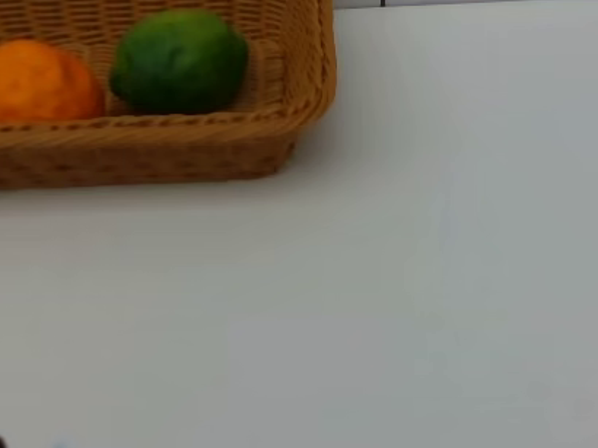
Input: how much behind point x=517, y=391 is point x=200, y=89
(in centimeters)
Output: 11.7
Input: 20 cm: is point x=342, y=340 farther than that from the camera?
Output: yes
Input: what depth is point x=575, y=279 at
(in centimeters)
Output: 48.8
